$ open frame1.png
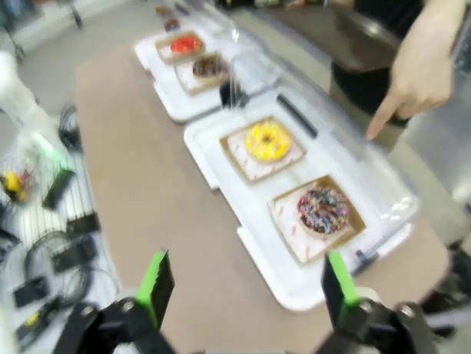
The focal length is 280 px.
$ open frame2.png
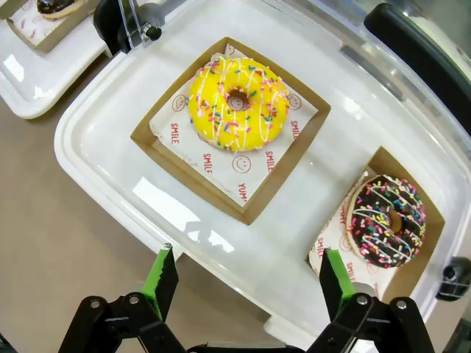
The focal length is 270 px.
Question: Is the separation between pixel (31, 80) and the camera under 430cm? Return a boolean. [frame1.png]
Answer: True

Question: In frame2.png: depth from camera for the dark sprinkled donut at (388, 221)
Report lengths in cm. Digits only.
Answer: 22.2

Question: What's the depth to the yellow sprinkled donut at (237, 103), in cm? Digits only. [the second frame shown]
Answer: 24.4

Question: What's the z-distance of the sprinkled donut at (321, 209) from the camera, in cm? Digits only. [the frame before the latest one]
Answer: 47.8

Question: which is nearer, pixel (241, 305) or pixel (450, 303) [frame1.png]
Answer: pixel (241, 305)

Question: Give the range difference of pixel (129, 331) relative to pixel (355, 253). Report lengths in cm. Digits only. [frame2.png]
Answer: -14.7

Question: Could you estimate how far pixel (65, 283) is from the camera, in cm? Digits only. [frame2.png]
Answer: 22.0

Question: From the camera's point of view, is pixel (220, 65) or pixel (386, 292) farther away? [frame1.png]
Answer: pixel (220, 65)

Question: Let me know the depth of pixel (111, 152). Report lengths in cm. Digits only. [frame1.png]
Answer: 63.1

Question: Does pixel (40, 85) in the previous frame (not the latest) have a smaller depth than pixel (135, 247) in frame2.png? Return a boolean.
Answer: False

